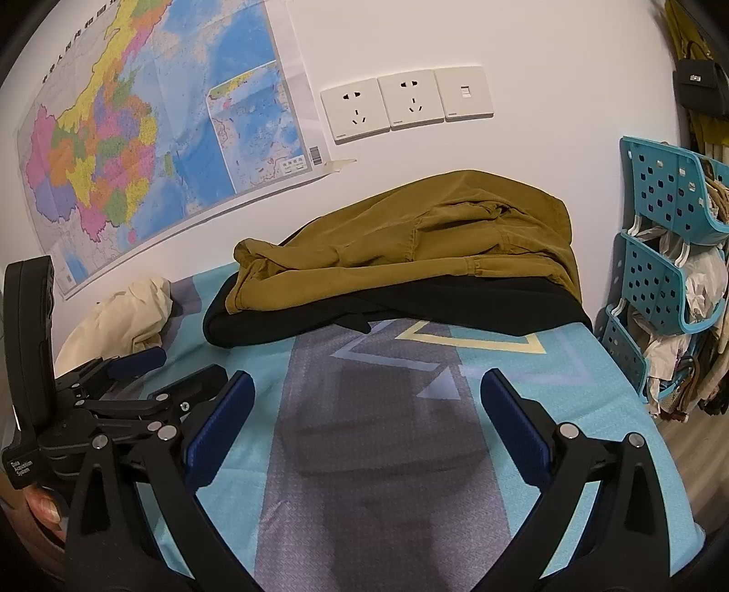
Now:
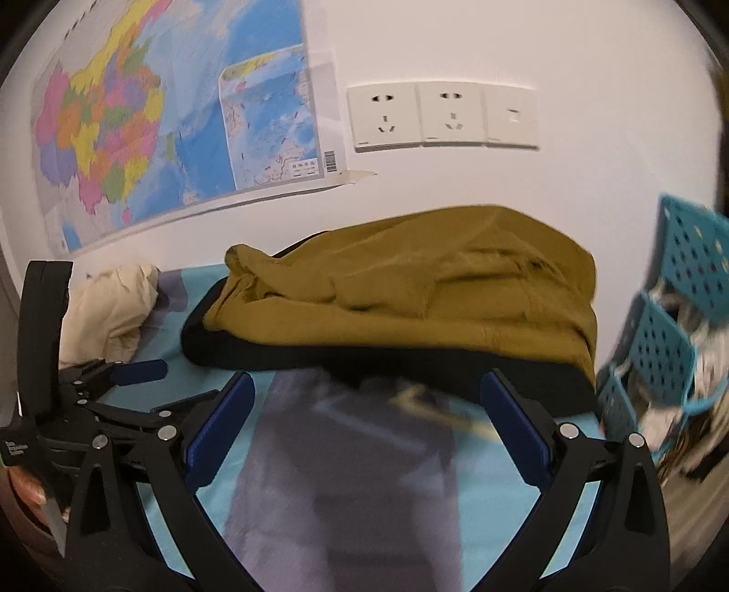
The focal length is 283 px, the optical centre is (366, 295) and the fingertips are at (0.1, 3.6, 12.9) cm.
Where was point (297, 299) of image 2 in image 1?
[306, 268]
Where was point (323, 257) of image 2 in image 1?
[322, 236]
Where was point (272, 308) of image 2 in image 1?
[285, 279]
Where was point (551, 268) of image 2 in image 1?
[519, 210]
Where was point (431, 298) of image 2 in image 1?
[417, 244]
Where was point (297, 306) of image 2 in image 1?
[306, 273]
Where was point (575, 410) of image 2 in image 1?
[562, 318]
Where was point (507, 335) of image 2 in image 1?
[487, 262]
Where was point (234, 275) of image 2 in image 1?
[245, 267]
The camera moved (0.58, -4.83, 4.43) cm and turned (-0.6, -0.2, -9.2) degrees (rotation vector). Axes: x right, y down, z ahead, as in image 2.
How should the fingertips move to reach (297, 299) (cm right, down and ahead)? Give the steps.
In image 1: (306, 268)
Lens distortion: small
Corrected for the turn = (306, 268) rotated by (0.6, 0.2, 9.2) degrees = (312, 256)
Parallax in y = 256 - 299 = -43 px
Pixels from centre = 256 - 295 = -39 px
Depth = (focal length · move down - pixels from centre · move ahead) / parallax = (283 · (-4.83) - (-39) · 4.43) / (-43) = (-1366.89 - (-172.77)) / (-43) = -1194.12 / (-43) = 27.8 cm
Right of the camera ≈ -7.0 cm
Down from the camera ≈ 0.4 cm
Offset = (right, down, depth) - fingertips = (-7.0, 0.4, 27.8) - (0.1, 3.6, 12.9) = (-7.1, -3.2, 14.9) cm
Is that point where the fingertips would close? no
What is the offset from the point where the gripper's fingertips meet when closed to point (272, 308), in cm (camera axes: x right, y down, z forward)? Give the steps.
In image 1: (285, 279)
Lens distortion: small
Corrected for the turn = (285, 279) rotated by (0.6, 0.2, 9.2) degrees = (290, 263)
Parallax in y = 263 - 308 = -45 px
Pixels from centre = 263 - 295 = -32 px
Depth = (focal length · move down - pixels from centre · move ahead) / parallax = (283 · (-4.83) - (-32) · 4.43) / (-45) = (-1366.89 - (-141.76)) / (-45) = -1225.13 / (-45) = 27.2 cm
Right of the camera ≈ -9.4 cm
Down from the camera ≈ 1.4 cm
Offset = (right, down, depth) - fingertips = (-9.4, 1.4, 27.2) - (0.1, 3.6, 12.9) = (-9.5, -2.2, 14.3) cm
Is that point where the fingertips would close? no
